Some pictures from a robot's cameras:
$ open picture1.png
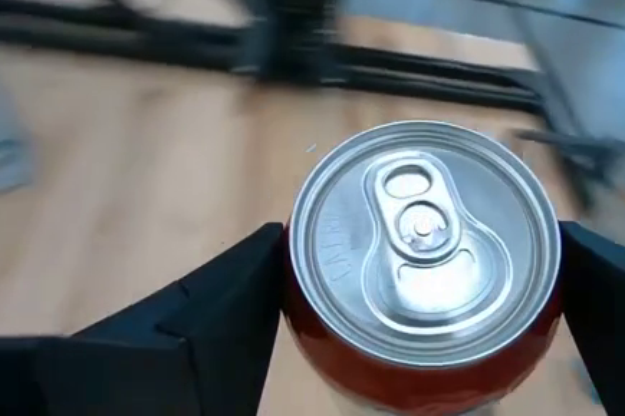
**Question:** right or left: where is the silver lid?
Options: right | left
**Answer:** right

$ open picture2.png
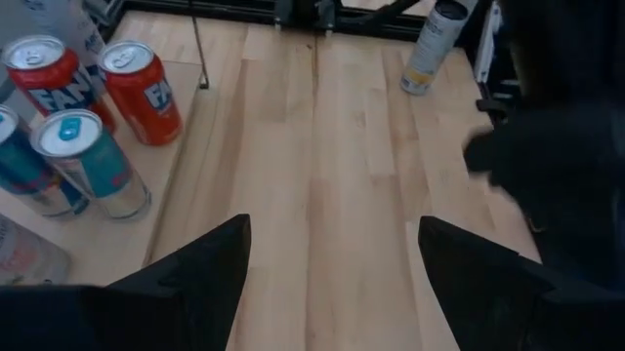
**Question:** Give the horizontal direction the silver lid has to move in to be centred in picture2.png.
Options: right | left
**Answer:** right

